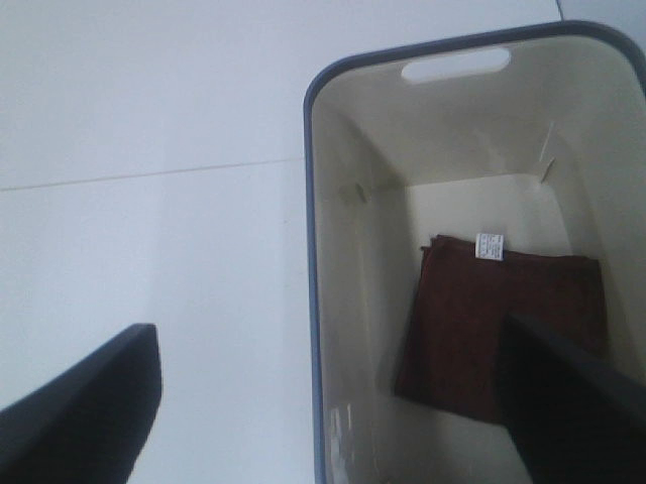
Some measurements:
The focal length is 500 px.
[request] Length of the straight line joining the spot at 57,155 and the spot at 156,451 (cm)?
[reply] ~42.1 centimetres
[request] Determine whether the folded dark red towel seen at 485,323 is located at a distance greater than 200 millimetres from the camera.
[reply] yes
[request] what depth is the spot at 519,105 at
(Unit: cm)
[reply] The depth is 46.5 centimetres.
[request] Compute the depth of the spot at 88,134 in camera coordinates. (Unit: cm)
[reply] Maybe 70.3 centimetres.
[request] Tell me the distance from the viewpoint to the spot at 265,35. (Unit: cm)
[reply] Estimated at 71.5 centimetres.
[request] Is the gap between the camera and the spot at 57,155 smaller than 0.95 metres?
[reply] yes
